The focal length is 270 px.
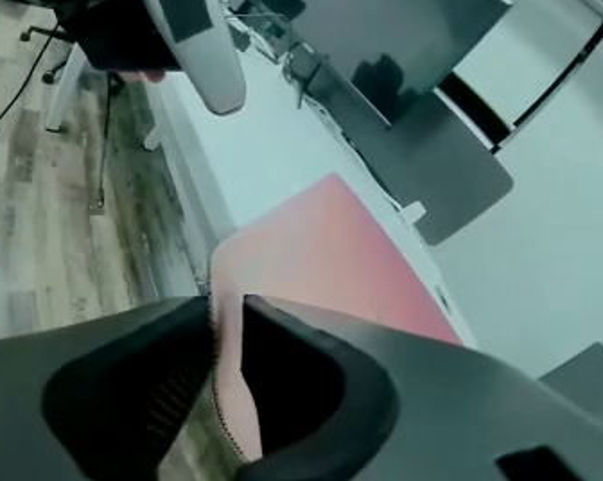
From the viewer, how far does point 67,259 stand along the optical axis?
25.83 inches

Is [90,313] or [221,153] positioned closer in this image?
[221,153]

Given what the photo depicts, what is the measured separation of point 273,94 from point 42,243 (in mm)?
811

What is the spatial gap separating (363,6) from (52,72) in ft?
4.397

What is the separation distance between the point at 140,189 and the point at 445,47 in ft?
3.732

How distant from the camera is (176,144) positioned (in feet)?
0.641

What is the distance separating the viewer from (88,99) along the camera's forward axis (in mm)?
919

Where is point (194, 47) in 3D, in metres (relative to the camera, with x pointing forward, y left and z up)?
(0.088, 0.042, 0.080)

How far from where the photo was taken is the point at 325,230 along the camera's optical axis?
11.03 inches

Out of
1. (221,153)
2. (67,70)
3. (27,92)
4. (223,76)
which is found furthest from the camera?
(27,92)

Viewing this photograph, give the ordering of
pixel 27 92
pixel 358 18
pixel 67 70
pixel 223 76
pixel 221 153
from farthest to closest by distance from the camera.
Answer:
1. pixel 27 92
2. pixel 67 70
3. pixel 358 18
4. pixel 221 153
5. pixel 223 76

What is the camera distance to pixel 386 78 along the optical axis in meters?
0.491

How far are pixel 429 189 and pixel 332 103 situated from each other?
0.349 m

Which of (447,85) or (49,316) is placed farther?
(447,85)

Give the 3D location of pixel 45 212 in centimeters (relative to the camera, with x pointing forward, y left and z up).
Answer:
(63.3, 81.1, 3.9)

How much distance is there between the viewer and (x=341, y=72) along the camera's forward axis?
0.535 meters

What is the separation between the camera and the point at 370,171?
0.691 meters

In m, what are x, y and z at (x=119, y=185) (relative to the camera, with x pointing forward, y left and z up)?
(0.912, 0.726, 0.191)

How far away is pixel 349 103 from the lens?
68.8 cm

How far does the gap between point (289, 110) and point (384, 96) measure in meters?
0.198

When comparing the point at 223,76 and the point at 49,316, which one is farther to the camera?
the point at 49,316

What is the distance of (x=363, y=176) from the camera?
24.10 inches

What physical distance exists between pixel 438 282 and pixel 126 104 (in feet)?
5.071
